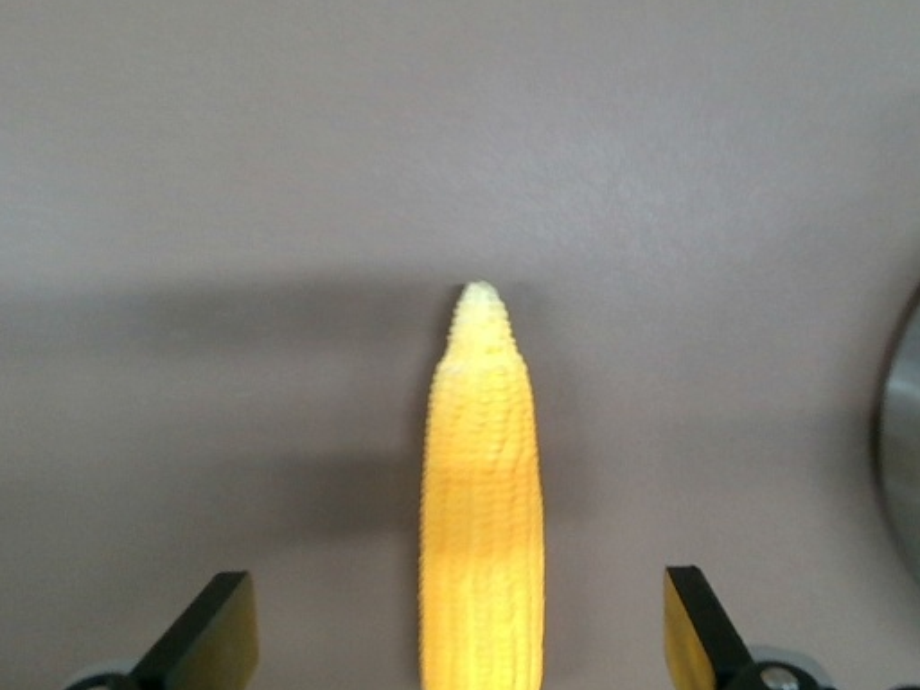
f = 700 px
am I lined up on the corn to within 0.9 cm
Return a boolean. false
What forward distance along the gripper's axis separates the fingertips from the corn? 8.3 cm
